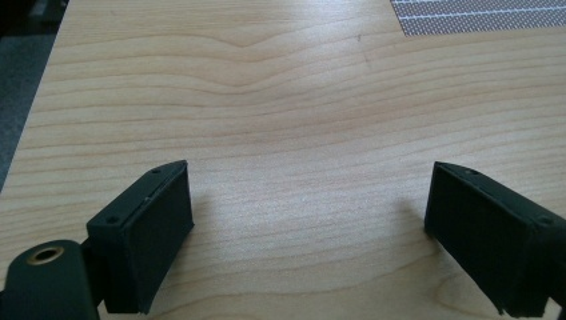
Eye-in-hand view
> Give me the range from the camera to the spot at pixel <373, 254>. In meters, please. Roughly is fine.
0.10
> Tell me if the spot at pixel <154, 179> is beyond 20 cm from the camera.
No
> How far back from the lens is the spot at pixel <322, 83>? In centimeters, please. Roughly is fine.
13
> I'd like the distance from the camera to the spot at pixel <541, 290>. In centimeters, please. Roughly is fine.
6
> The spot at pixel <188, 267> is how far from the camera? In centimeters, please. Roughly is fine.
9
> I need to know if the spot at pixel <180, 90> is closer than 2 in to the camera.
No
